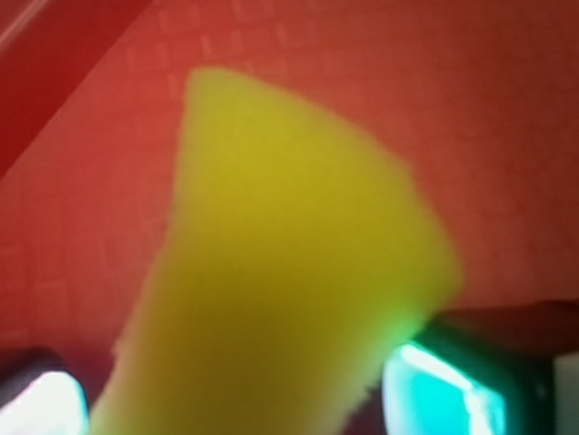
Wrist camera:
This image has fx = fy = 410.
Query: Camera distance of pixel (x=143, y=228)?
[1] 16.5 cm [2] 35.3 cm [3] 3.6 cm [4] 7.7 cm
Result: 4
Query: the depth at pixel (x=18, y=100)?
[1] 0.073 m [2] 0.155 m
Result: 1
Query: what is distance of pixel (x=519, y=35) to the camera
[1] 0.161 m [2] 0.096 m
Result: 2
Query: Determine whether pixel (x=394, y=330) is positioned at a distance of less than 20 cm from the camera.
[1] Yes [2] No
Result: 1
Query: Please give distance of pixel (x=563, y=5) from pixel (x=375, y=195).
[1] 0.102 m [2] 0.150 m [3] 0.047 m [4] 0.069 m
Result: 4
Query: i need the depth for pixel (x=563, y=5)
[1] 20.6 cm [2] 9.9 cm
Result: 2
